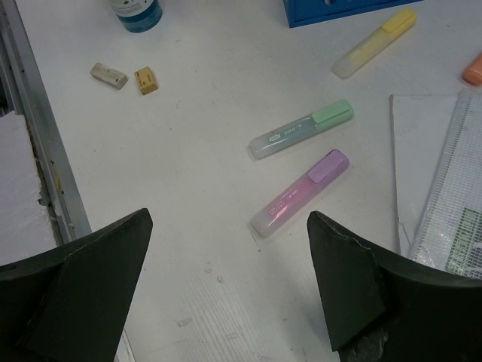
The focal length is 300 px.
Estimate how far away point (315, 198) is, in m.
0.302
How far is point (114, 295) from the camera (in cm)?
10.9
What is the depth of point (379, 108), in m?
0.325
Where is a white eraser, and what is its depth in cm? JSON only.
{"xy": [101, 72], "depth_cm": 40.6}
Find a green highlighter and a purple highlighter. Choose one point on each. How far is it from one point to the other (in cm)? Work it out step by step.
Green highlighter: at (339, 112), depth ≈ 31.6 cm
Purple highlighter: at (279, 211), depth ≈ 29.9 cm
Difference across the image ≈ 12.4 cm
Depth difference = 31.6 − 29.9 = 1.7 cm
Total distance = √(difference across the image² + depth difference²) = √(12.4² + 1.7²) = 12.5 cm
